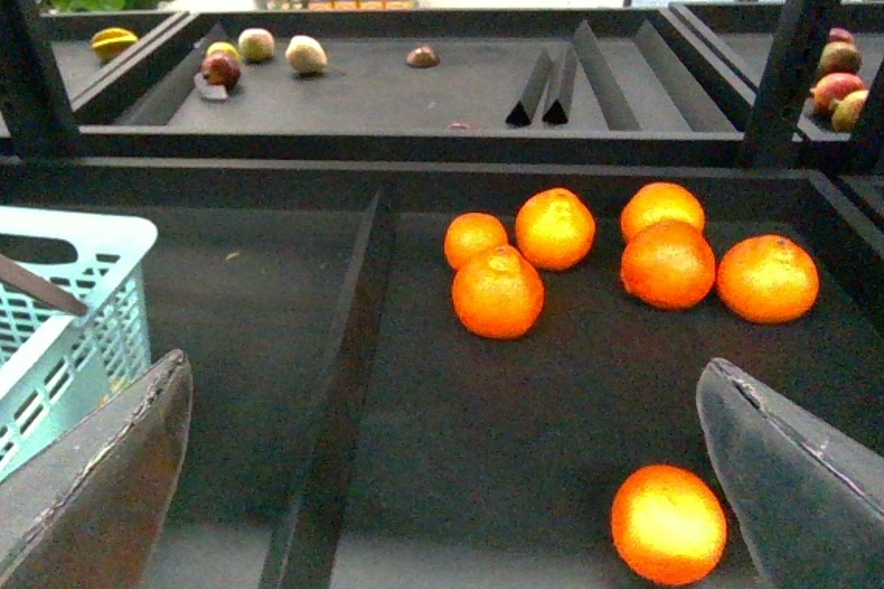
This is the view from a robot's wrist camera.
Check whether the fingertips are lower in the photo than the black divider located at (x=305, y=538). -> no
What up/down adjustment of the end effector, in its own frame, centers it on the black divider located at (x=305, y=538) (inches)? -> 13.2 in down
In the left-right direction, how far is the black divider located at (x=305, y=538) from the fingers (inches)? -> 2.8 in to the left
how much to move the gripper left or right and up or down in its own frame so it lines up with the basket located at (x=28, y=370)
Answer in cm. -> 24.4 cm to the left and 20.2 cm down
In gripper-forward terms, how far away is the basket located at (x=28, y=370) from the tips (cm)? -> 22.3 cm
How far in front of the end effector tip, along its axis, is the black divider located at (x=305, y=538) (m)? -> 0.197 m
